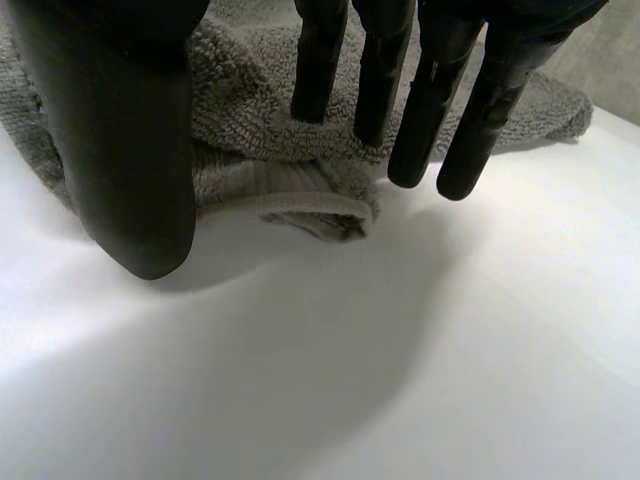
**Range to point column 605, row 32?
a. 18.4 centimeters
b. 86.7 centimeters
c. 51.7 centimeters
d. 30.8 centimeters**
c.

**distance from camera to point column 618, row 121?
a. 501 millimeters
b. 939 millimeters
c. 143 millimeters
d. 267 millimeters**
a.

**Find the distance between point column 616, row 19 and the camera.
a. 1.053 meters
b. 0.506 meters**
b.

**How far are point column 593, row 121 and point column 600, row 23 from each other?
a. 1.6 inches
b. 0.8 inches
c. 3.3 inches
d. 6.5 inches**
d.

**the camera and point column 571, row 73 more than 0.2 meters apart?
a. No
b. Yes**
b.

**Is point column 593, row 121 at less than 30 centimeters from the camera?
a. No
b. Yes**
a.

